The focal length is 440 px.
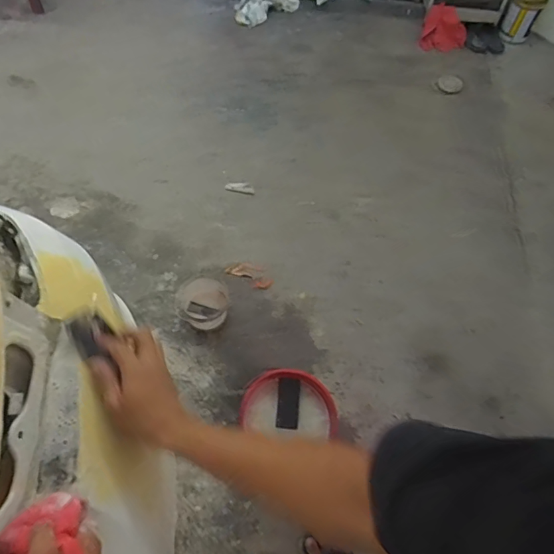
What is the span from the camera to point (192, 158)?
1.917m

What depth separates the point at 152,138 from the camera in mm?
1931

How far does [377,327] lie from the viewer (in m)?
1.614

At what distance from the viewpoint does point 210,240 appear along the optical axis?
174.8 centimetres

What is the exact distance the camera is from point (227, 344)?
5.065ft

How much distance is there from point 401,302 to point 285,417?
0.650 m

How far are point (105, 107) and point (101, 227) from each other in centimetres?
64.5

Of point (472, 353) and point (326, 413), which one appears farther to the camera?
point (472, 353)

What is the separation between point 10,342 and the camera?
1.543 feet

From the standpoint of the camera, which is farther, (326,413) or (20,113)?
(20,113)

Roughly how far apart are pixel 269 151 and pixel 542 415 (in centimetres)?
140.4

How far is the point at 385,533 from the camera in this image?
0.397m

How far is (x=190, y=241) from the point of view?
1714 mm

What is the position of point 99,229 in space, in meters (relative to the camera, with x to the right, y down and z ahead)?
(-0.703, -0.190, 1.730)

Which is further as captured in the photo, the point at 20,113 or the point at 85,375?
the point at 20,113

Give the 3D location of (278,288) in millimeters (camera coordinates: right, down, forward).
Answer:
(5, 43, 1654)

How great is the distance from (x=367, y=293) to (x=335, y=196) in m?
0.460

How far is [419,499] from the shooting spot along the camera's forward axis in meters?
0.388

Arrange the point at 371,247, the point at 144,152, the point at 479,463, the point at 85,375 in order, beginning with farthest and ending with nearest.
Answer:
the point at 144,152 > the point at 371,247 > the point at 85,375 > the point at 479,463

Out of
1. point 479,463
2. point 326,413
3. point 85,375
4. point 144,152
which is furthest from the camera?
point 144,152

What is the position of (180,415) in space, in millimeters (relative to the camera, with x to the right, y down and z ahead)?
(-107, 153, 496)

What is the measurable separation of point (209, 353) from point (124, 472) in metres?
1.022

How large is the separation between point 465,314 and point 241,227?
36.10 inches
